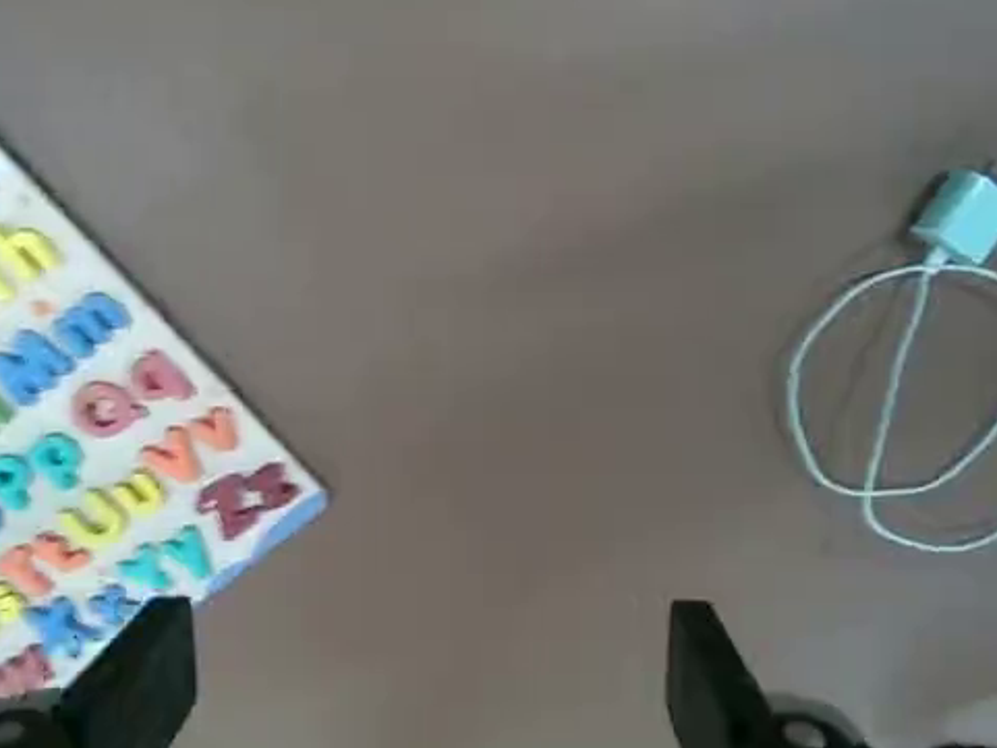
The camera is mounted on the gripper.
<question>Which way and how far, horizontally and vertically, to line the fingers up with the small connector near [975, 210], in centimeters? Positive means right and up.</question>
<answer>[+29.1, +9.3]</answer>
<question>Need to know: does aligning with the puzzle board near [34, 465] require a leftward move of the jaws? True or false?</question>
<answer>True</answer>
<question>if the hand moves 80 centimeters straight ahead, does it still fall short of the small connector near [975, 210]
True or false?</question>
<answer>False</answer>
